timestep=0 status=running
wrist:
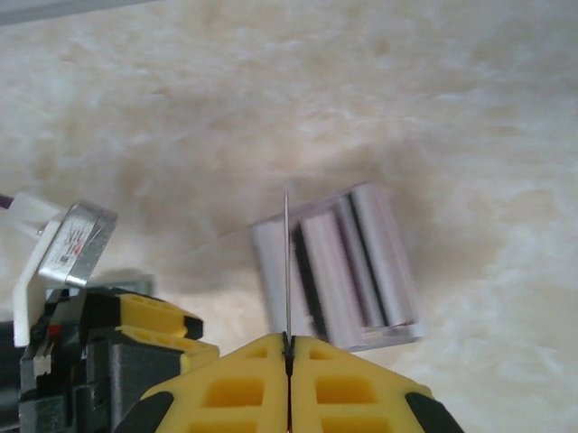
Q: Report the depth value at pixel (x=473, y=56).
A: 28.2 cm
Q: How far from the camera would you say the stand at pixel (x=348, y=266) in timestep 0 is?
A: 22.7 cm
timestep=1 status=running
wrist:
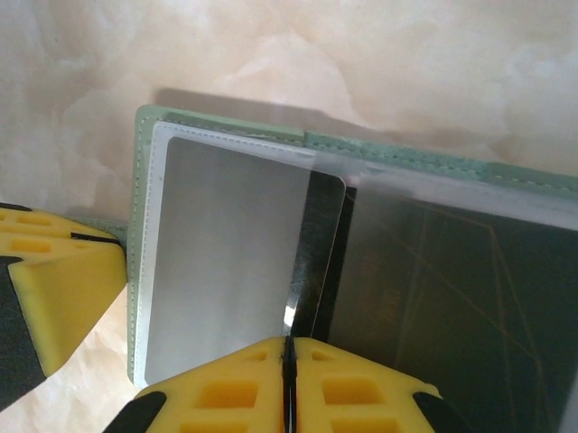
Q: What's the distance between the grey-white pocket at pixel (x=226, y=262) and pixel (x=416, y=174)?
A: 5.8 cm
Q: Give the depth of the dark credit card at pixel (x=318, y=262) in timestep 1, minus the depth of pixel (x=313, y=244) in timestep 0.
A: -13.8 cm
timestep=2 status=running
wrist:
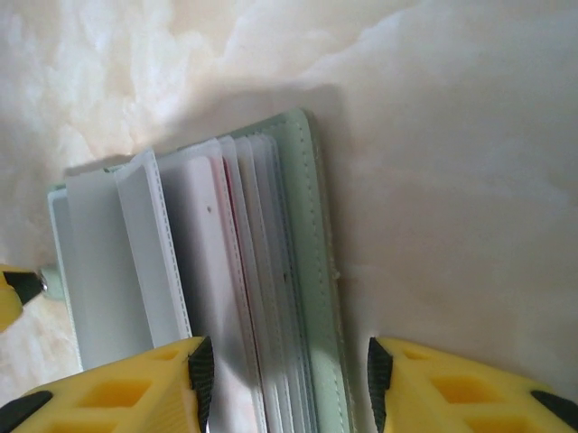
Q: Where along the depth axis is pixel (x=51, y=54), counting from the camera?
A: 17.2 cm
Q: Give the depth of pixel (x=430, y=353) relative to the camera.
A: 7.8 cm
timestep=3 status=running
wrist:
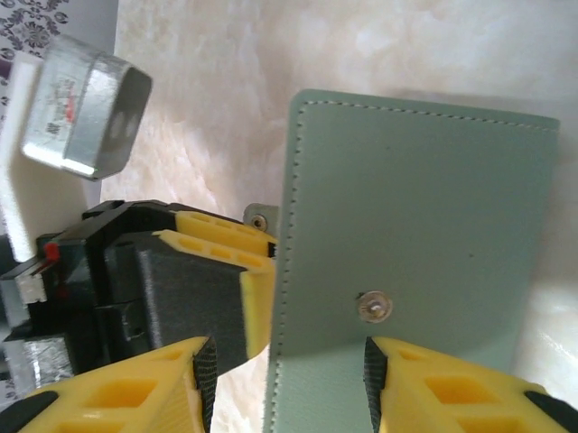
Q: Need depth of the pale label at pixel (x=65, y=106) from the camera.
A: 11.5 cm
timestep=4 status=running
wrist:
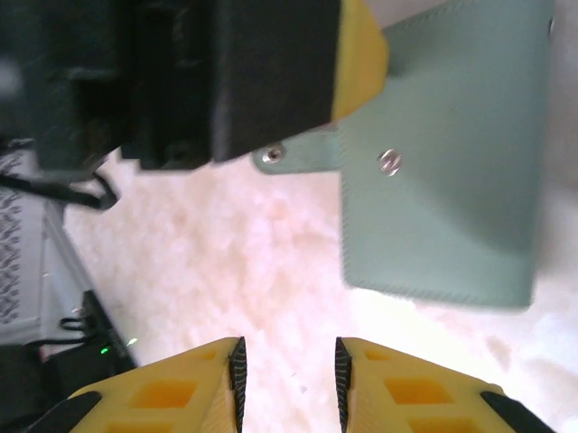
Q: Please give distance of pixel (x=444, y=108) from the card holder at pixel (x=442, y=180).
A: 2.5 cm
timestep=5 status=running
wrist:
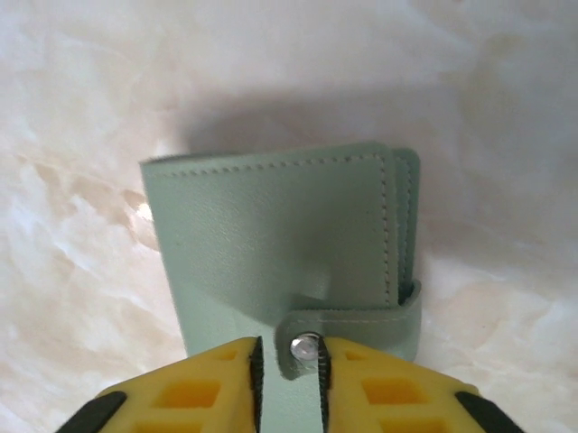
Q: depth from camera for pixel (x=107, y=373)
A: 16.4 cm
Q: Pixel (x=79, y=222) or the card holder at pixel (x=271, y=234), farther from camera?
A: Pixel (x=79, y=222)
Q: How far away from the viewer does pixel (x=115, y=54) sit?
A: 11.0 cm
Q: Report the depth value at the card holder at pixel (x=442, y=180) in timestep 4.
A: 12.7 cm
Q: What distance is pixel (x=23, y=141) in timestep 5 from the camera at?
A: 12.9 cm
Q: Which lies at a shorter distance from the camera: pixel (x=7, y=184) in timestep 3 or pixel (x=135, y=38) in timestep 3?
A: Pixel (x=7, y=184) in timestep 3
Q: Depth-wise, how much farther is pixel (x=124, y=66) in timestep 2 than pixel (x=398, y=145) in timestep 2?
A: 5.7 cm
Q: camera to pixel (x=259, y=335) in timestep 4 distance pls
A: 24.3 cm
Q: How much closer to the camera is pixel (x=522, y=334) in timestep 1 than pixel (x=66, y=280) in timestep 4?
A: 46.6 cm
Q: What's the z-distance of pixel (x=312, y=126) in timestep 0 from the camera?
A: 31.6 cm
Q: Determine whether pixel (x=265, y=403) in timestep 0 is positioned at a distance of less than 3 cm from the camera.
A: No
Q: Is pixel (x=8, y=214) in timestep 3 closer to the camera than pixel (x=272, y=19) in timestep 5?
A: No
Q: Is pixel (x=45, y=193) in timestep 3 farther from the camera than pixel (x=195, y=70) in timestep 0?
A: No
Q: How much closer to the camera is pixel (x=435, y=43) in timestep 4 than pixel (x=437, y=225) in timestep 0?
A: 14.8 cm
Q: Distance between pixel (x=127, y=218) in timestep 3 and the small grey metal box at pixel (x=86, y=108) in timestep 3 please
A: 5.4 cm
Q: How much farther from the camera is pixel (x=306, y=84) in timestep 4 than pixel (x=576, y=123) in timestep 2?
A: 3.3 cm
